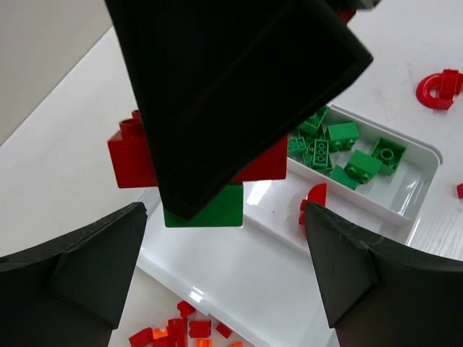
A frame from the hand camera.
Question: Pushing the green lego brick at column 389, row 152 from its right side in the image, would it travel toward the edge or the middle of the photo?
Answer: the middle

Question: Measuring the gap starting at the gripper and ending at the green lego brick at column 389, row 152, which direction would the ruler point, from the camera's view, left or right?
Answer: right

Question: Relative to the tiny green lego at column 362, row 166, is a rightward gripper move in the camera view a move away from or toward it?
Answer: toward

